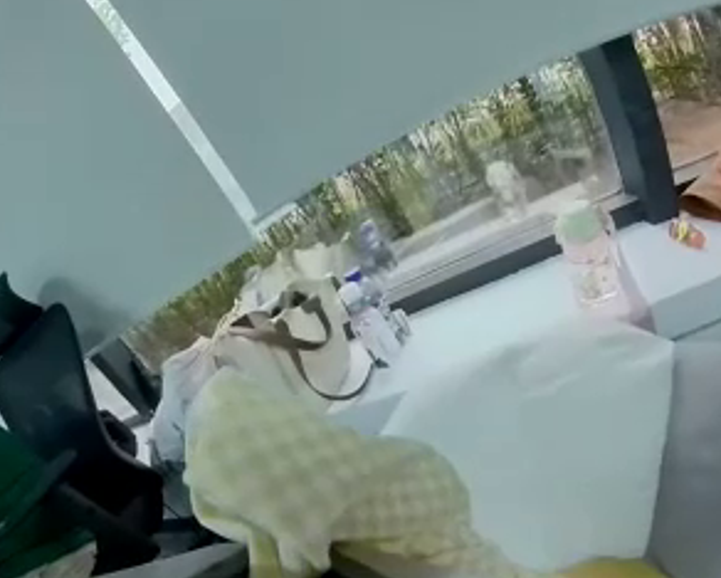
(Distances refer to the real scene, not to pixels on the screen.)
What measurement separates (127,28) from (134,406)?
121.0 cm

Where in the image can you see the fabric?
[290, 465]

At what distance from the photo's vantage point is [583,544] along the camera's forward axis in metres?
0.459

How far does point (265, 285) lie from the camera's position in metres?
1.287

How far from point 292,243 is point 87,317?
0.726m

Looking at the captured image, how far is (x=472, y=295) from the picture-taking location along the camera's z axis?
93.1 centimetres

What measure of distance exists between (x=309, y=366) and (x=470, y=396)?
0.353 meters

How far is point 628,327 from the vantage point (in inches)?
20.82

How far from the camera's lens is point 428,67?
68.1 centimetres

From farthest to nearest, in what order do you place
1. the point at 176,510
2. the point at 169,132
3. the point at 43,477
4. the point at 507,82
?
the point at 176,510
the point at 169,132
the point at 507,82
the point at 43,477

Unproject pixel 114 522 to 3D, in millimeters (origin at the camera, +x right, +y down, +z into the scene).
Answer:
(-515, 488, 580)

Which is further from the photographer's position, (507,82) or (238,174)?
(238,174)

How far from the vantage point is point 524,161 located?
3.583 ft

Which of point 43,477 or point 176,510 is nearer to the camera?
point 43,477

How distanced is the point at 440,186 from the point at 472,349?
2.010ft

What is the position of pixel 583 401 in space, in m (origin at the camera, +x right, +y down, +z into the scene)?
(0.332, 0.150, 0.504)

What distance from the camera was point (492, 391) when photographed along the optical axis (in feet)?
1.904

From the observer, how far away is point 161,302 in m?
0.937
